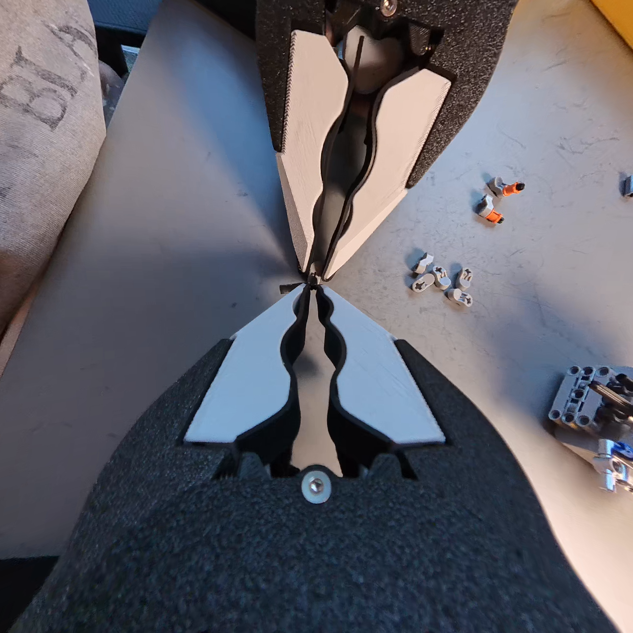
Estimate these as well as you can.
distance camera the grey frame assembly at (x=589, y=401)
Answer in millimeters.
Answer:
152 millimeters
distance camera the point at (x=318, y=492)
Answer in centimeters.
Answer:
5.4 centimeters
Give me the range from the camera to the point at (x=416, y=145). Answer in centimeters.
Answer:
11.7 centimeters
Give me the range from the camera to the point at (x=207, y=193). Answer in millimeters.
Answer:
167 millimeters
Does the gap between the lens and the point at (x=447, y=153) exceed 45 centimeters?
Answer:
no
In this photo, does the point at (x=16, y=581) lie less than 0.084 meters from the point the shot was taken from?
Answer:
no
